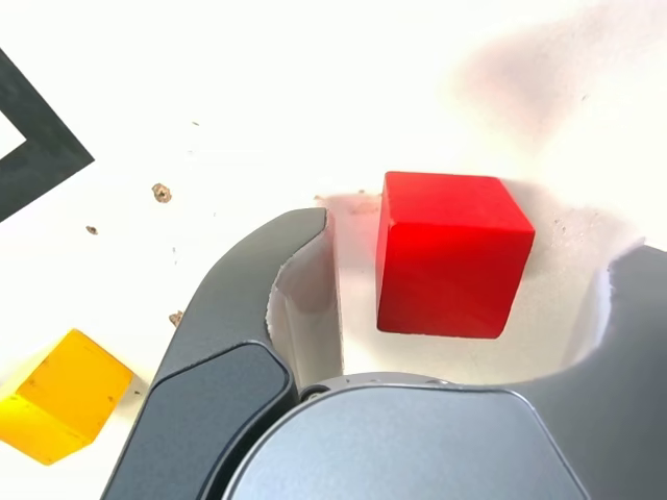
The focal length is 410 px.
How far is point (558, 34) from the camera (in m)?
0.12
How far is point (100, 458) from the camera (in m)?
0.26
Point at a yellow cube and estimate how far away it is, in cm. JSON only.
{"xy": [58, 400], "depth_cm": 17.7}
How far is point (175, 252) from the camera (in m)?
0.17
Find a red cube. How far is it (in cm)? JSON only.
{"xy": [454, 239], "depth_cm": 10.8}
